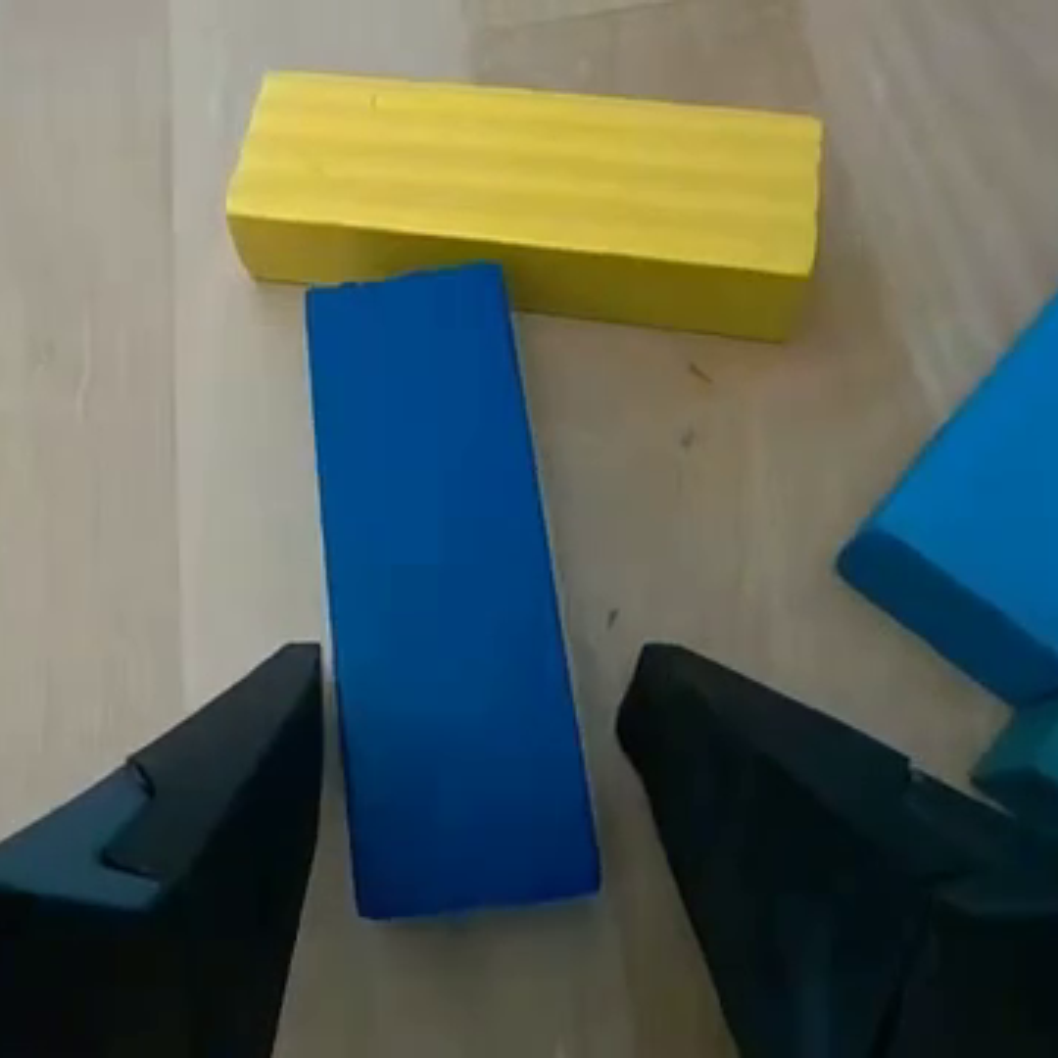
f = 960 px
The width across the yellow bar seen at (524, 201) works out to 2.4 centimetres.
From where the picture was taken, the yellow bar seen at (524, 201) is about 10.5 centimetres away.
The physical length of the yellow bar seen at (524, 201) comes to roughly 6.5 centimetres.
